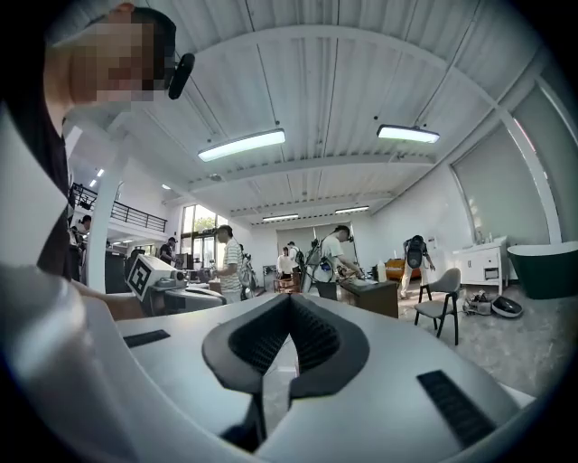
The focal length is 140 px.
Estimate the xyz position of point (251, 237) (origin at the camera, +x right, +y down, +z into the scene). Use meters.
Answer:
(-1.633, 0.453, 5.710)

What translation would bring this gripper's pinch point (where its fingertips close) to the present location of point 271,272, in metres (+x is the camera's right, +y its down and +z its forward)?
(-0.740, 1.819, 5.280)

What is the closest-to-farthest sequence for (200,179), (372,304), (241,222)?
(372,304), (200,179), (241,222)

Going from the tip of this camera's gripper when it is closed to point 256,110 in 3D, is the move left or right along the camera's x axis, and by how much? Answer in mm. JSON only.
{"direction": "left", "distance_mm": 426}

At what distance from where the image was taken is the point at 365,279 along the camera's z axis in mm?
1746

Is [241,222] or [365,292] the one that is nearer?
[365,292]

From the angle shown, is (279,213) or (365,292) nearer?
(365,292)

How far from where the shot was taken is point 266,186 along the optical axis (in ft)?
11.09

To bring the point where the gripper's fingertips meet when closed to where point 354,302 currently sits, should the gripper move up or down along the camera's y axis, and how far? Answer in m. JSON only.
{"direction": "down", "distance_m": 0.889}

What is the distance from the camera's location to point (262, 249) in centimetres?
555.2

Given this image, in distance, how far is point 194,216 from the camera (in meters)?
6.03

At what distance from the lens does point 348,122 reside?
5.448ft

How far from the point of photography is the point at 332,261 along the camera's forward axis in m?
1.71

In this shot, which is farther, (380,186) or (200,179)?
(380,186)

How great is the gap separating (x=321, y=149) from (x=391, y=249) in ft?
15.70

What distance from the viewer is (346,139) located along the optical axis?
2.01 metres

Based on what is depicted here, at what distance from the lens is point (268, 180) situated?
10.161ft

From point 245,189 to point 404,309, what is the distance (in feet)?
14.35

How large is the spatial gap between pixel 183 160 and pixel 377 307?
3696 mm

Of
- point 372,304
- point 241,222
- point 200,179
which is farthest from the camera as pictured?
point 241,222

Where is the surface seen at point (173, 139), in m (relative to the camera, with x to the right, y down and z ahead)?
(-1.792, -1.347, 1.517)

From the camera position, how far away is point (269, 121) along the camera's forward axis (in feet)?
5.30

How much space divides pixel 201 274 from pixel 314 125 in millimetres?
4299

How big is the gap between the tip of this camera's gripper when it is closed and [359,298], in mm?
1637

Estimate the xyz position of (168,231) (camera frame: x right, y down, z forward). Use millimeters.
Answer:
(-6525, 279, 5939)

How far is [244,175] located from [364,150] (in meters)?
2.40

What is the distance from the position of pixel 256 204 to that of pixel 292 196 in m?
1.22
